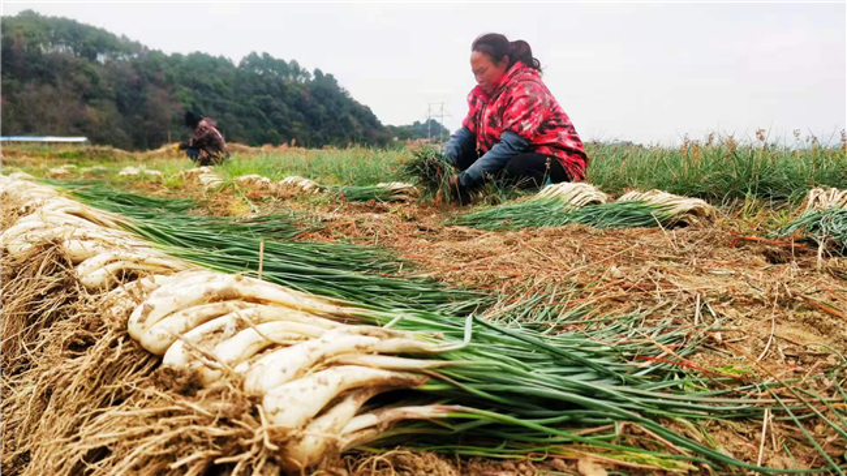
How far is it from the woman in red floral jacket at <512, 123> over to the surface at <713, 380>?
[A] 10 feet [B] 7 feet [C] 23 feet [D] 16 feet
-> B
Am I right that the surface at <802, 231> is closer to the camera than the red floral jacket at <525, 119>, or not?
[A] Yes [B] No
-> A
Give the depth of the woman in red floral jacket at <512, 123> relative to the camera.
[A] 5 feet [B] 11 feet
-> B
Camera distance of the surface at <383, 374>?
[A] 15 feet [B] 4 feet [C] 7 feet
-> B
